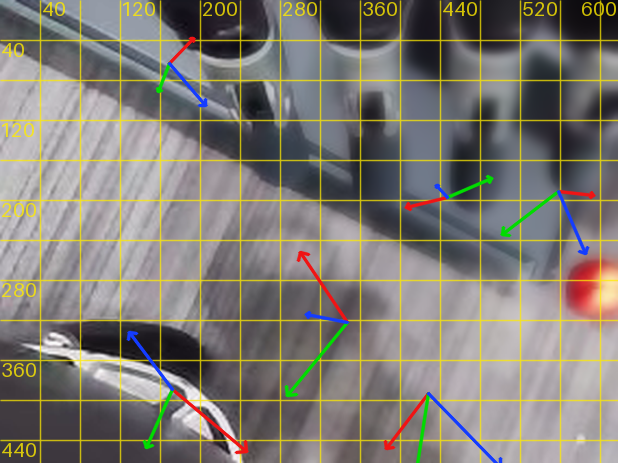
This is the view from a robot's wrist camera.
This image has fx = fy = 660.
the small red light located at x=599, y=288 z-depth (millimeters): 617
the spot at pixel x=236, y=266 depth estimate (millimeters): 620
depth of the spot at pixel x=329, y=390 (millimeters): 613
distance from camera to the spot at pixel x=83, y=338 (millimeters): 575
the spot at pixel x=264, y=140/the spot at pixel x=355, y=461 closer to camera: spot at pixel x=264, y=140
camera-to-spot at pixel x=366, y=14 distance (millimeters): 123
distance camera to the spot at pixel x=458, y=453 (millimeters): 618
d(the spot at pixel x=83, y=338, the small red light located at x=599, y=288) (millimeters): 467
